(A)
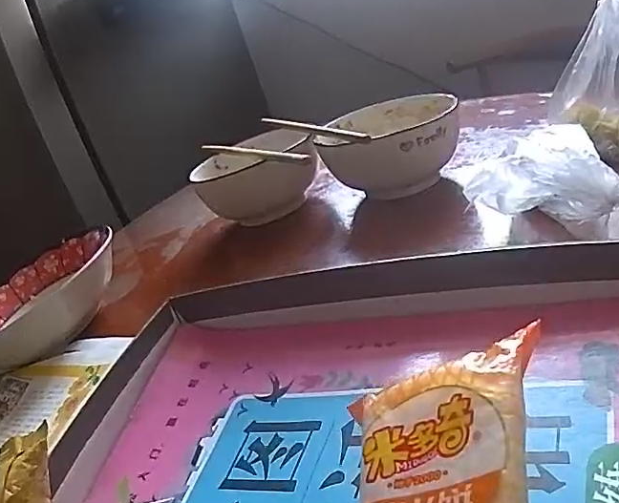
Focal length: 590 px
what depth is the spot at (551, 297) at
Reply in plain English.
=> Along the camera's viewing axis, the spot at (551, 297) is 24.1cm out.
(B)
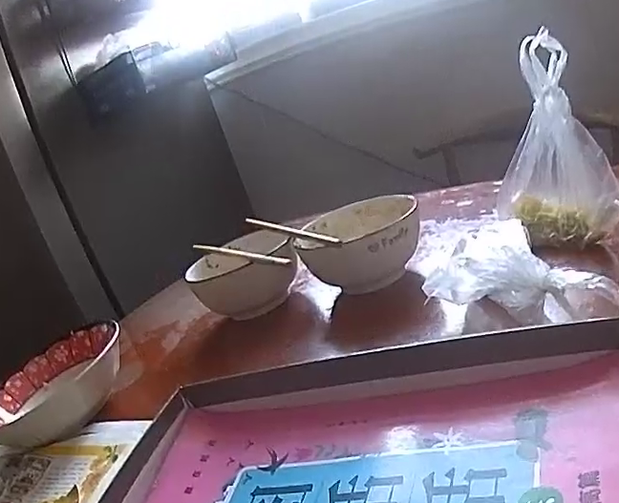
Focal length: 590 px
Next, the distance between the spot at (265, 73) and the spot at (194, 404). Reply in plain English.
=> The segment joining the spot at (265, 73) and the spot at (194, 404) has a length of 115.5cm.
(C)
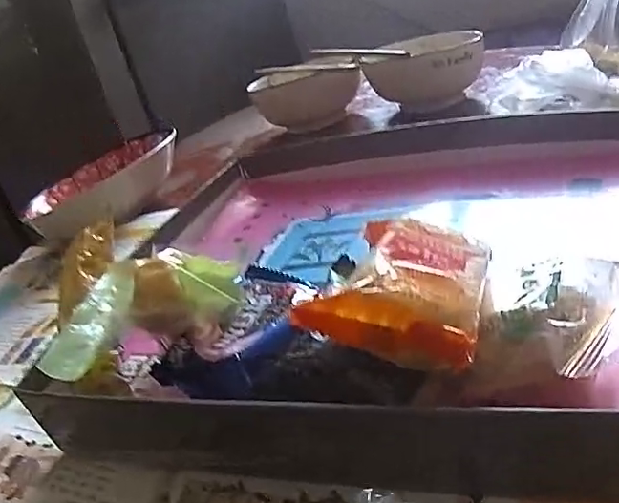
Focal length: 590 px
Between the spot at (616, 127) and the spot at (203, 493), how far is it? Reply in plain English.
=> Between the spot at (203, 493) and the spot at (616, 127), the distance is 27.6cm.
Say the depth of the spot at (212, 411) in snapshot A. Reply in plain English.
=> The depth at the spot at (212, 411) in snapshot A is 27.1cm.
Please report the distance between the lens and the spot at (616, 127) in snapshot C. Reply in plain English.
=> The estimated depth of the spot at (616, 127) in snapshot C from the camera is 29.0cm.
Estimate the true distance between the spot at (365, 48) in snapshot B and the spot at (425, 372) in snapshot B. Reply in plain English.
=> As the crow flies, the spot at (365, 48) in snapshot B to the spot at (425, 372) in snapshot B is 112.7cm.
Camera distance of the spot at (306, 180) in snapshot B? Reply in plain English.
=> Seen from the camera, the spot at (306, 180) in snapshot B lies at a depth of 146.5cm.
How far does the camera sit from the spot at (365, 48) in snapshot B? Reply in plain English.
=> The range from the camera to the spot at (365, 48) in snapshot B is 130.4cm.
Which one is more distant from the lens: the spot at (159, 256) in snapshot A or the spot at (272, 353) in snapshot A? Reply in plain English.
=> Given the spot at (159, 256) in snapshot A and the spot at (272, 353) in snapshot A, the farther one from the lens is the spot at (159, 256) in snapshot A.
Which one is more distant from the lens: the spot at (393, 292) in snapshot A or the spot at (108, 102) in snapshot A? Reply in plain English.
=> Of the spot at (393, 292) in snapshot A and the spot at (108, 102) in snapshot A, the one with the larger depth is the spot at (108, 102) in snapshot A.
